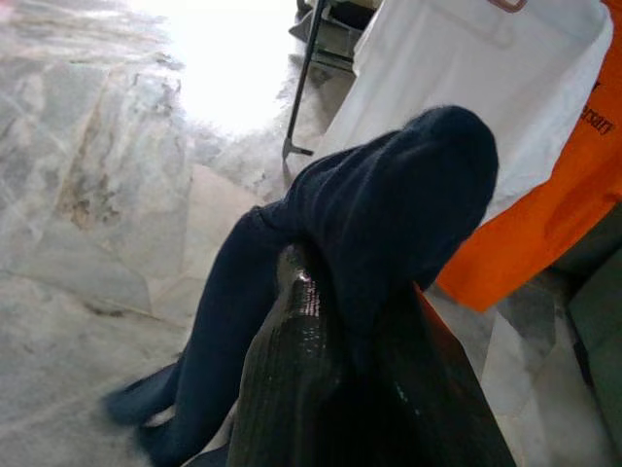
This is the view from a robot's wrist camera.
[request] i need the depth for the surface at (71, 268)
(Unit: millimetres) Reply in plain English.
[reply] The depth at the surface at (71, 268) is 828 millimetres.
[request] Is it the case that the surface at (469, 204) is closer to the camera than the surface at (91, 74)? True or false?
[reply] true
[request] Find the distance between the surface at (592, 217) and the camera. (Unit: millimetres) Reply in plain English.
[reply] The depth of the surface at (592, 217) is 728 millimetres.
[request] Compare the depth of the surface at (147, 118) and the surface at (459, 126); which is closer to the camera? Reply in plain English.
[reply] Looking at the surface at (147, 118) and the surface at (459, 126), what sits nearer the lens is the surface at (459, 126).
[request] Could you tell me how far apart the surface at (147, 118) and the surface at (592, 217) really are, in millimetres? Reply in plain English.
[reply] The 3D distance between the surface at (147, 118) and the surface at (592, 217) comes to 1144 millimetres.
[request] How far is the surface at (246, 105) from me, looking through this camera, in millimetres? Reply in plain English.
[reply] The distance between the lens and the surface at (246, 105) is 1322 millimetres.
